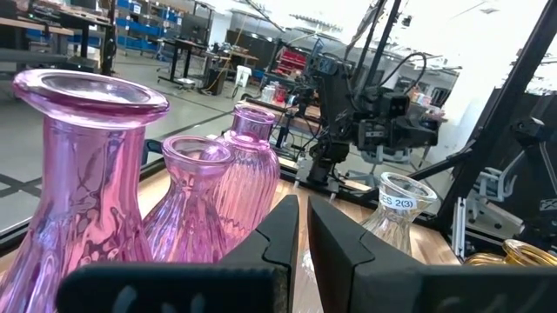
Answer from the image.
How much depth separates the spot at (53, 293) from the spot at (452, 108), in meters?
about 4.75 meters
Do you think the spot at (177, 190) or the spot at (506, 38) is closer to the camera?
the spot at (177, 190)
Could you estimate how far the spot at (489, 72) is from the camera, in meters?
about 4.31 meters
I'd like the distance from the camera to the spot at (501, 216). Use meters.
about 3.59 meters
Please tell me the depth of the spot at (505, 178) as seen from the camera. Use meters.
about 3.19 meters
